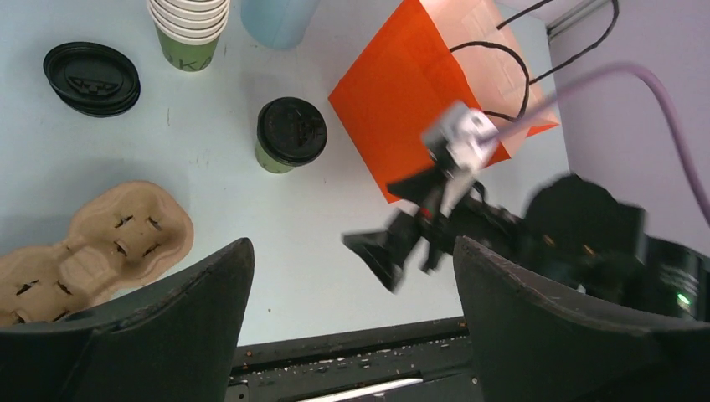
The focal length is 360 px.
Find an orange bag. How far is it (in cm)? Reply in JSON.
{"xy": [405, 79], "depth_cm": 44.7}
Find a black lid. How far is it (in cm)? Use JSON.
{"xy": [291, 133], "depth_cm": 44.7}
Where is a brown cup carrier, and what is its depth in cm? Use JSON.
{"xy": [131, 234], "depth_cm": 42.4}
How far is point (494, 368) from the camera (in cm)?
10.7
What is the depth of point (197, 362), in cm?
9.6
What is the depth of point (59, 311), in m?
0.380
